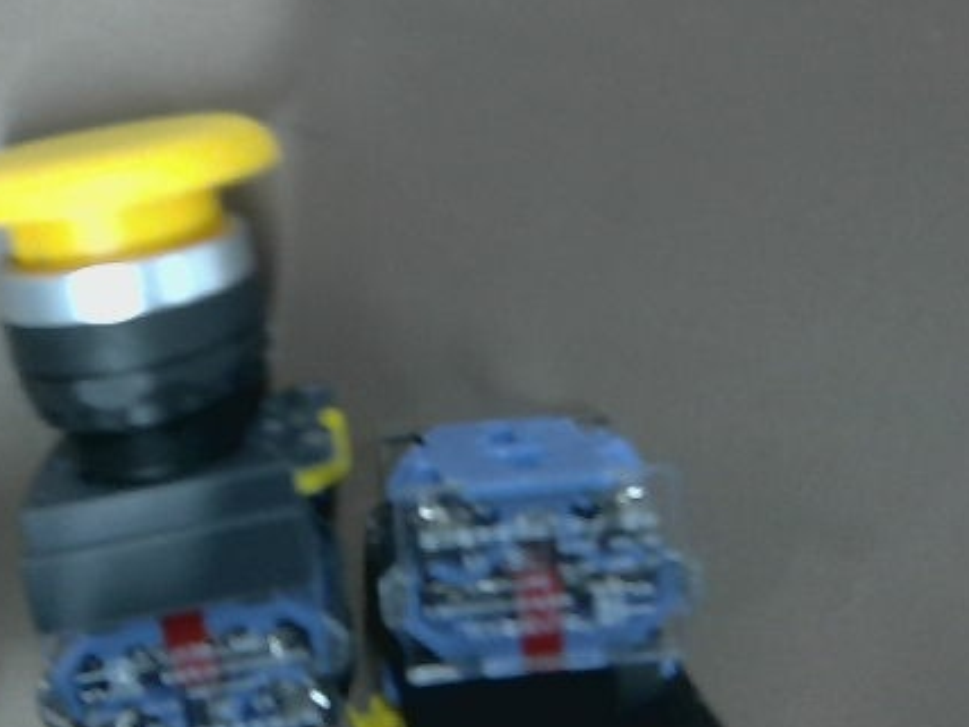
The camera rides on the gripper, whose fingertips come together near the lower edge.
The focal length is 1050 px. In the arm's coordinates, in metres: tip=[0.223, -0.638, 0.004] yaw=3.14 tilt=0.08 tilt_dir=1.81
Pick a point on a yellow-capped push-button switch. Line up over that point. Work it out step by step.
Yellow-capped push-button switch: at (121, 191)
Going straight down, the gripper lands at: (417, 705)
Error right in the picture ≈ -0.038 m
Error up in the picture ≈ 0.080 m
Picture right, in the arm's axes = (cos(yaw), sin(yaw)) = (cos(3.14), sin(3.14)) = (-1.000, 0.002)
Picture up, in the arm's axes = (-sin(yaw), cos(yaw)) = (-0.002, -1.000)
Move = error right * picture right + error up * picture up = -0.038 * (-1.000, 0.002) + 0.080 * (-0.002, -1.000) = (0.038, -0.080) m
Target = tip + move = (0.223, -0.638) + (0.038, -0.080) = (0.261, -0.718) m
Length of the move = sqrt(0.038^2 + (-0.080)^2) = 0.089 m
Lined up already (within 0.02 m)? 0.089 >= 0.02, so no
